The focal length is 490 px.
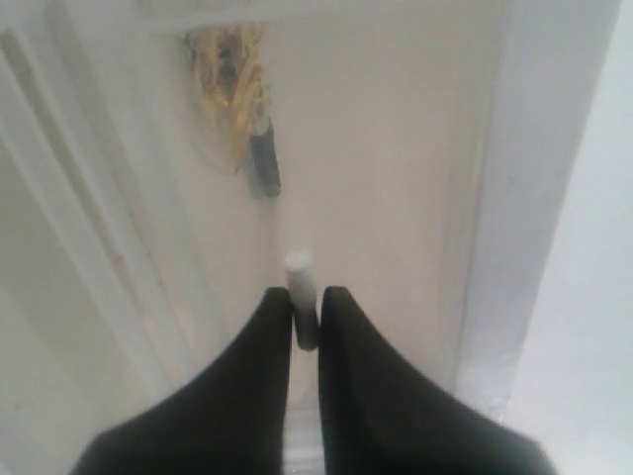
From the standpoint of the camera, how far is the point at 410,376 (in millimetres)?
77

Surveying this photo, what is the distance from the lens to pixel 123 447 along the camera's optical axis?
5.2 centimetres

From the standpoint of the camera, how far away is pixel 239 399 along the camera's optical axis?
7.0cm

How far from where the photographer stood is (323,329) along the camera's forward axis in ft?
0.308

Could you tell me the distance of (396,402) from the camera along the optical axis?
0.223 feet

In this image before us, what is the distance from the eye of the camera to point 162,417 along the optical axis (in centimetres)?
6.2

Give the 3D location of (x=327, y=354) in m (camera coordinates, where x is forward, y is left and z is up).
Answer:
(0.086, -0.002, -0.025)

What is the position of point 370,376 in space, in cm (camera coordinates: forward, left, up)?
(7.7, -0.9, -2.5)

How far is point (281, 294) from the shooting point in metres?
0.115

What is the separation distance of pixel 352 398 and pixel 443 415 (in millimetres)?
14

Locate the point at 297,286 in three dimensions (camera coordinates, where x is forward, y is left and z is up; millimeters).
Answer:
(120, 4, -18)

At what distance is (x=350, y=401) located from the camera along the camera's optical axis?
0.222 ft

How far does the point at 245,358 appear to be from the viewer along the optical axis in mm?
83
